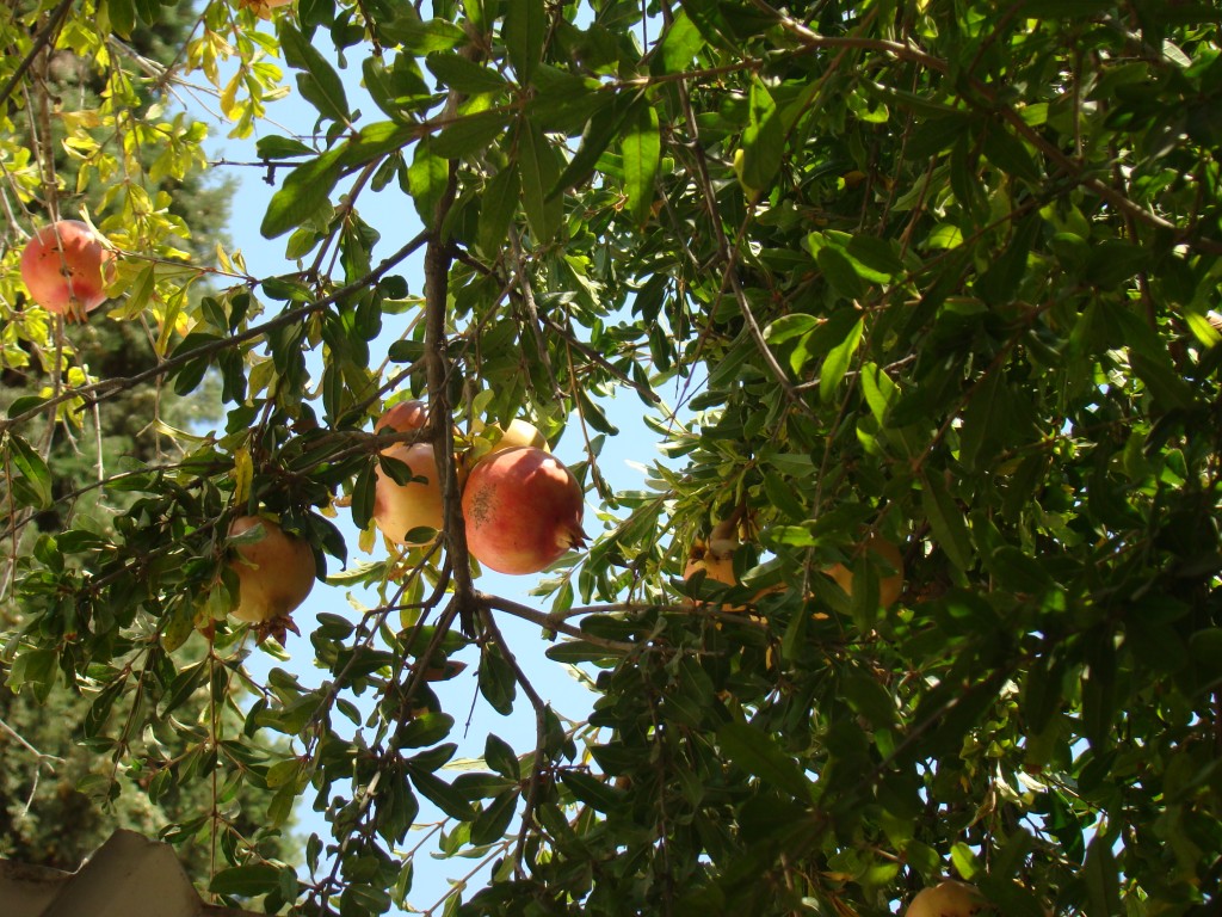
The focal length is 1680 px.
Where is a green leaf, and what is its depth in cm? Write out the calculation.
Position in the image: (642, 161)
Edges: (639, 223), (646, 105)
Size in the image = sqrt((646 - 639)^2 + (223 - 105)^2) = 118 px
True size: about 5.9 cm
Distance from the camera = focal length * true size / size in the image = 1680 * 5.9 / 118 = 84.0 cm
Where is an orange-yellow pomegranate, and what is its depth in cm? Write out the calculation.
Position in the image: (413, 493)
Edges: (407, 401), (407, 543)
Size in the image = 543 - 401 = 142 px
True size: about 9.5 cm
Distance from the camera = focal length * true size / size in the image = 1680 * 9.5 / 142 = 112.4 cm
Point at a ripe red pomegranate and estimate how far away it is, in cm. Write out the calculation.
Position in the image: (522, 510)
Edges: (511, 572), (532, 447)
Size in the image = sqrt((532 - 511)^2 + (572 - 447)^2) = 127 px
True size: about 8.4 cm
Distance from the camera = focal length * true size / size in the image = 1680 * 8.4 / 127 = 111.1 cm
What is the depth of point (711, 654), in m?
1.001
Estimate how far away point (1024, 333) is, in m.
0.807
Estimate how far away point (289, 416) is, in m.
1.084
